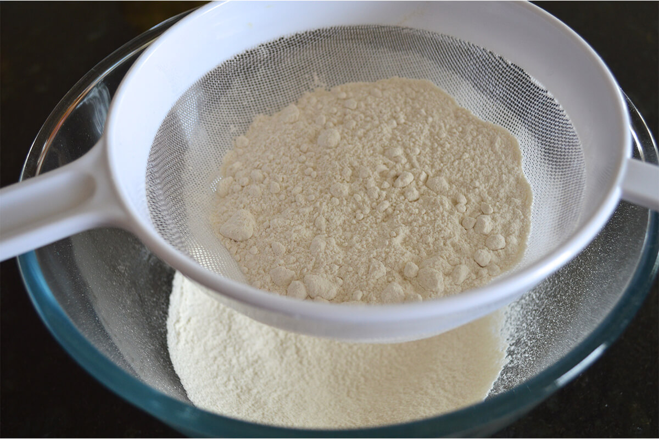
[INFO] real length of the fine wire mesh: 15.0 centimeters.
